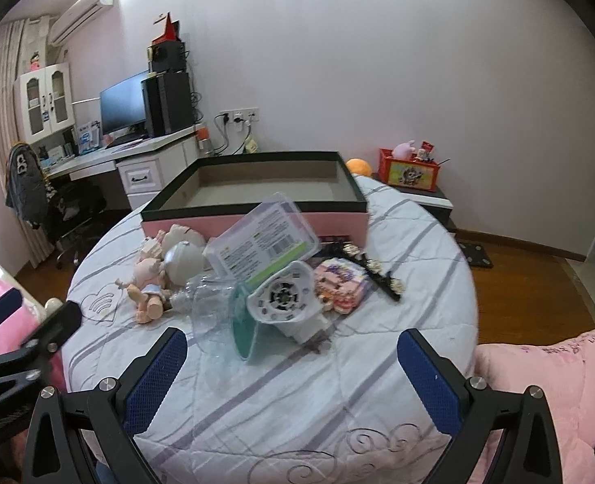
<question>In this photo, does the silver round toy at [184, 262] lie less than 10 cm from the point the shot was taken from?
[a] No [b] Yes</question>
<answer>[a] No</answer>
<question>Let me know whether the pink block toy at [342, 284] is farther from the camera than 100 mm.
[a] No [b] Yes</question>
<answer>[b] Yes</answer>
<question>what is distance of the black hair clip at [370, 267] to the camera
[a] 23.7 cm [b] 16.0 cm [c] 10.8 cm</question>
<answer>[a] 23.7 cm</answer>
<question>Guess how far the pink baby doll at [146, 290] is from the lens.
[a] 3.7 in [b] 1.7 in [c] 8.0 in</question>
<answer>[c] 8.0 in</answer>
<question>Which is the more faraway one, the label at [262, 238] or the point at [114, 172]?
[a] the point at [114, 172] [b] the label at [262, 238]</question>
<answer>[a] the point at [114, 172]</answer>
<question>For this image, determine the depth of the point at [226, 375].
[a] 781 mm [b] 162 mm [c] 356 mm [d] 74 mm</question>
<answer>[b] 162 mm</answer>
